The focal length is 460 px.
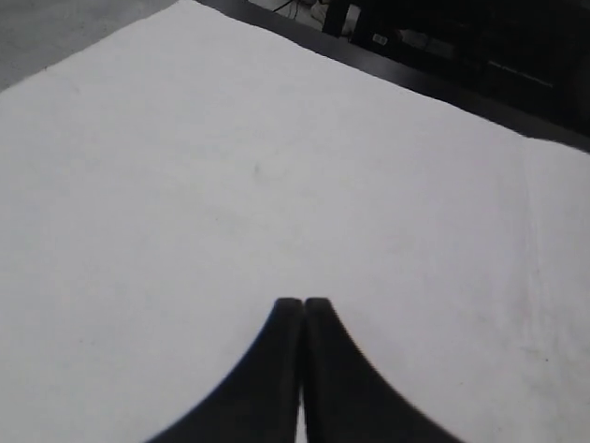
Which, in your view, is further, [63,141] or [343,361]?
[63,141]

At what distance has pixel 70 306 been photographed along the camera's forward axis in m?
0.23

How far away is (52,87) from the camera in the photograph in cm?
34.8

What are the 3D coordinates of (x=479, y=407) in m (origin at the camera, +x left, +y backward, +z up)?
(-0.096, -0.248, -0.097)

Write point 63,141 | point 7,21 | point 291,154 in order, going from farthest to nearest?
point 7,21 > point 291,154 > point 63,141

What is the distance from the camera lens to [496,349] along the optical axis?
0.913 feet

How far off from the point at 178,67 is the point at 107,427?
0.31 meters

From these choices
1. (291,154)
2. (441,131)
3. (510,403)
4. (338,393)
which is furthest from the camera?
(441,131)

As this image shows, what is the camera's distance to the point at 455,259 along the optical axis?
1.071ft

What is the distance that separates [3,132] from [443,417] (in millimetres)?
315

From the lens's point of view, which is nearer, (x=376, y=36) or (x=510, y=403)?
(x=510, y=403)

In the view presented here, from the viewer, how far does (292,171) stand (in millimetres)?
352

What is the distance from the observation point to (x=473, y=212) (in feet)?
1.22

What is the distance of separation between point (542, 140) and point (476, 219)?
0.20 m

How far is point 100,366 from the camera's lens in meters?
0.22

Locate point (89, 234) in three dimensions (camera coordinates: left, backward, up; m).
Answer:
(0.117, -0.265, -0.007)

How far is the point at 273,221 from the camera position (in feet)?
1.01

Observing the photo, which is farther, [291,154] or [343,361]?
[291,154]

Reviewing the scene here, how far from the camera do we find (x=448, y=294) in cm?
30.1

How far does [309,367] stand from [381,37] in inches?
69.05

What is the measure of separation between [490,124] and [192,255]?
372 millimetres

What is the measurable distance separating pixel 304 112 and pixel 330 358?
353 millimetres

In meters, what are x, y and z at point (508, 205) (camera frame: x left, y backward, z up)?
(-0.180, -0.391, 0.014)
